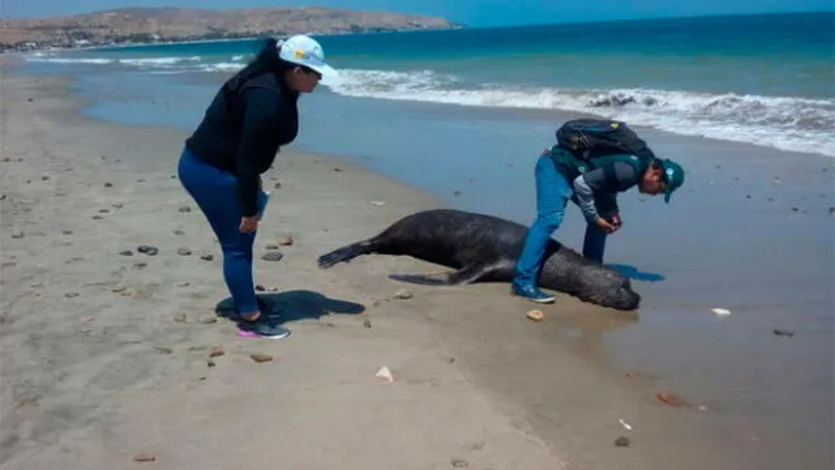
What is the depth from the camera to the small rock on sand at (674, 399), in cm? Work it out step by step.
Edge pixels: (656, 395), (688, 403)
Real size across the line of sight ≈ 16.4 cm
Apparent size = √((688 − 656)² + (403 − 395)²) = 33 px
Focal length ≈ 900 px
Distance = focal length × real size ÷ apparent size = 900 × 16.4 ÷ 33 = 447.3 cm
